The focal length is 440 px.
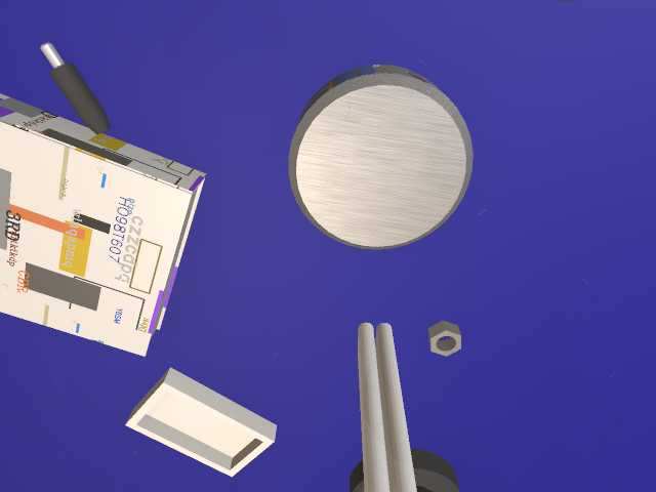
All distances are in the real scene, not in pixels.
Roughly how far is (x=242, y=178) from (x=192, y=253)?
0.060 metres

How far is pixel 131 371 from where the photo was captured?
317 mm

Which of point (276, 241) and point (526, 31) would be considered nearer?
point (526, 31)

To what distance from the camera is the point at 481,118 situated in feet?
0.729

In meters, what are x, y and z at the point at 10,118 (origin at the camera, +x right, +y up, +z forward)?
(-0.149, 0.060, 0.207)

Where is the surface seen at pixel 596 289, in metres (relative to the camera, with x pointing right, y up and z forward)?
(0.165, -0.027, 0.271)

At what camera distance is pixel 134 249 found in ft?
0.773

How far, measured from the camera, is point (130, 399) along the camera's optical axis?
33.2 centimetres

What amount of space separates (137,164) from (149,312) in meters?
0.088

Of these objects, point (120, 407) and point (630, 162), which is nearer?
point (630, 162)

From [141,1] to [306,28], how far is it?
76 millimetres

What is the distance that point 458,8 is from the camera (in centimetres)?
19.9

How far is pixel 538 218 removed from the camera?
24.9cm

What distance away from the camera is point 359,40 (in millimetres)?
206

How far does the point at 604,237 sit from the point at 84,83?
0.289 meters

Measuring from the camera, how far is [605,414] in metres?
0.326

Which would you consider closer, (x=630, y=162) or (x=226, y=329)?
(x=630, y=162)
